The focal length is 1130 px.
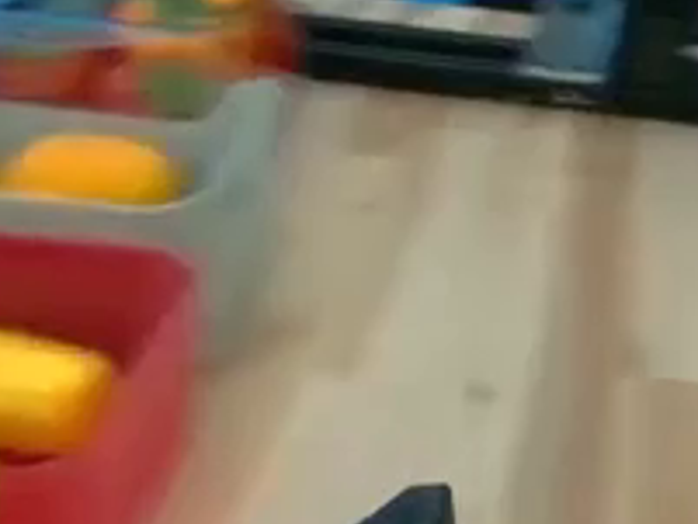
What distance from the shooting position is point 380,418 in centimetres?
44.4

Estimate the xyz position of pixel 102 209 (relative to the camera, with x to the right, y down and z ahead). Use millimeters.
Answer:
(-84, -17, 420)

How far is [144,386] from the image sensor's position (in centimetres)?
36.8

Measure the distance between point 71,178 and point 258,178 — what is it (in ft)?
0.267

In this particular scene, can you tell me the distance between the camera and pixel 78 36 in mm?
552

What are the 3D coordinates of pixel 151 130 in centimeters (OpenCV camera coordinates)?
(-8.7, -5.9, 54.6)

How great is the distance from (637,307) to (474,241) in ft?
0.311

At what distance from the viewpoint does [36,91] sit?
56.5cm

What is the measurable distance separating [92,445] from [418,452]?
137mm

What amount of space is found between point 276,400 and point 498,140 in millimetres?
283

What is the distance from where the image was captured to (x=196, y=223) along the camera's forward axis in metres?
0.433

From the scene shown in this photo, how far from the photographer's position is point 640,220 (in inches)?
23.25

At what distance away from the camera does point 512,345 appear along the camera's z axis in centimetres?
48.8

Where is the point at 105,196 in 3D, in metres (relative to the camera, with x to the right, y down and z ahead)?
(-0.102, -0.027, 0.514)

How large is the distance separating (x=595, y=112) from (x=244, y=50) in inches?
9.32

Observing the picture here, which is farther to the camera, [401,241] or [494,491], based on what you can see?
[401,241]

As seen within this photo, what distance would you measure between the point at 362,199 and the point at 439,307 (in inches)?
4.37

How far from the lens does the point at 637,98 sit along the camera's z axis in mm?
712

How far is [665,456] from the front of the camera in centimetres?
42.0
